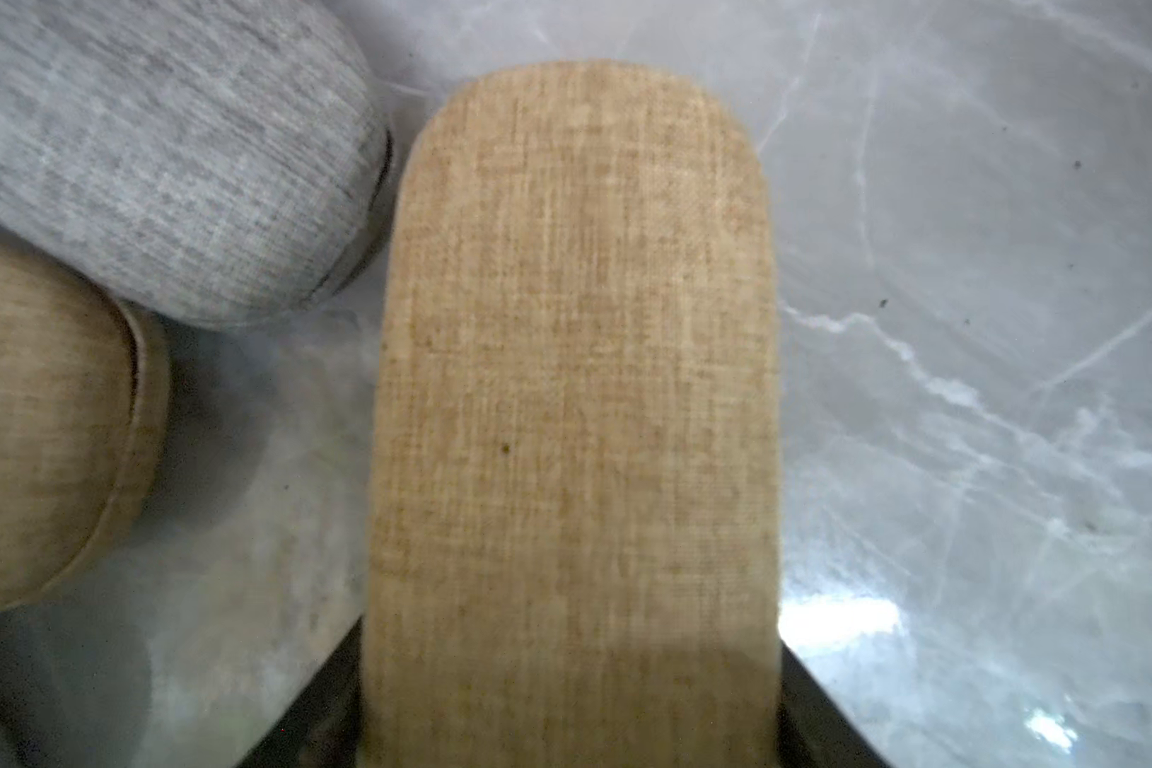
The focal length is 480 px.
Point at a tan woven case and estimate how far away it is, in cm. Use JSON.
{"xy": [25, 370], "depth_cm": 7.3}
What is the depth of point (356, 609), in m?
0.098
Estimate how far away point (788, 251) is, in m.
0.105
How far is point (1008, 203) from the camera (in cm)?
10.6
